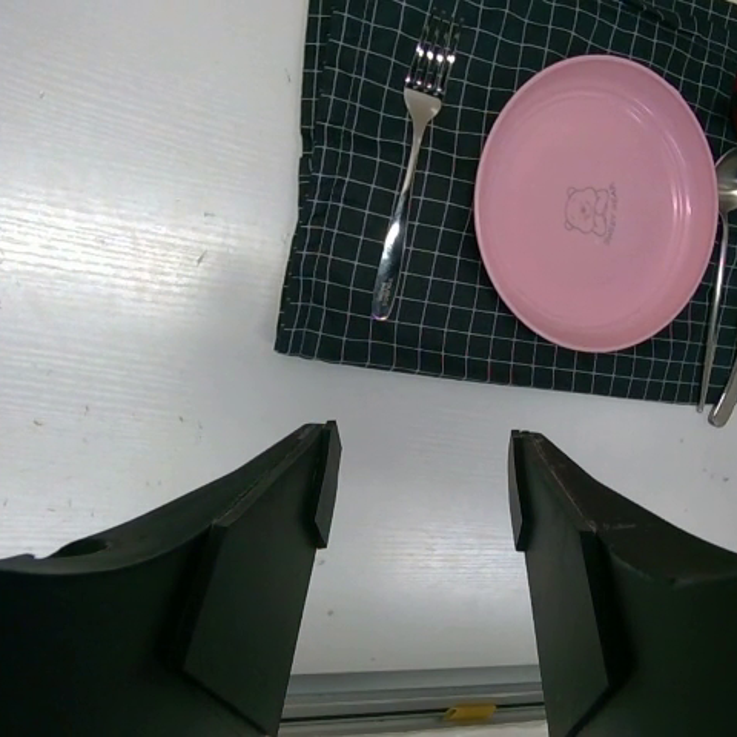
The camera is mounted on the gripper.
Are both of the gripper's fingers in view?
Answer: Yes, both are visible.
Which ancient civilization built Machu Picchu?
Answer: The Inca
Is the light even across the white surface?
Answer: No, there is a bright glare on the left side of it.
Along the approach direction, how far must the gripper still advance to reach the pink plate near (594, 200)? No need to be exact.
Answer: 287mm.
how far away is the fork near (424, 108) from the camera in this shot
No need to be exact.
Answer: 382mm.
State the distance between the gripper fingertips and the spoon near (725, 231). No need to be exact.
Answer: 412mm.
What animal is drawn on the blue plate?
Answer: The plate is pink; it shows a bear.
